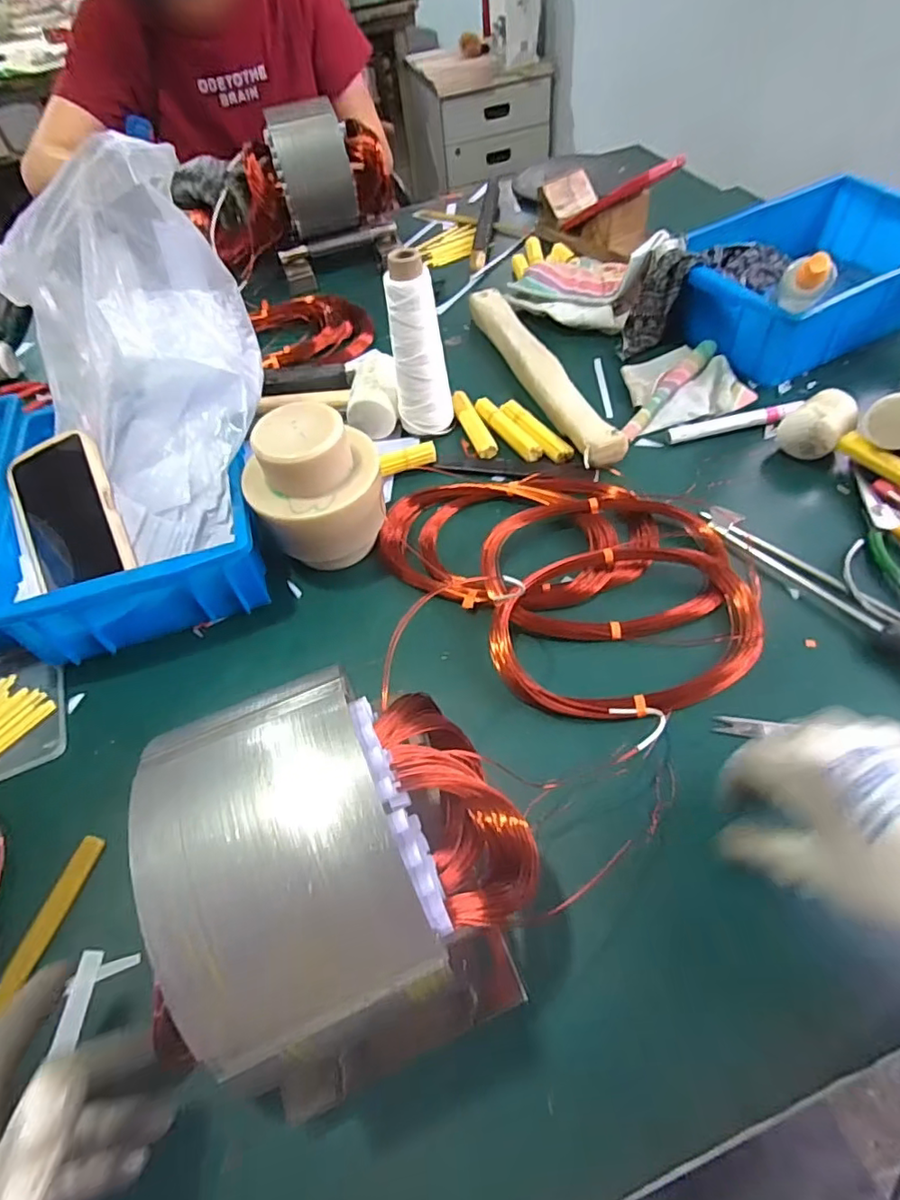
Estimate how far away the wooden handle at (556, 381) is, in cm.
63.5
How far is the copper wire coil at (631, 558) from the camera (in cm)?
44.3
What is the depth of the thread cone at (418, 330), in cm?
55.8
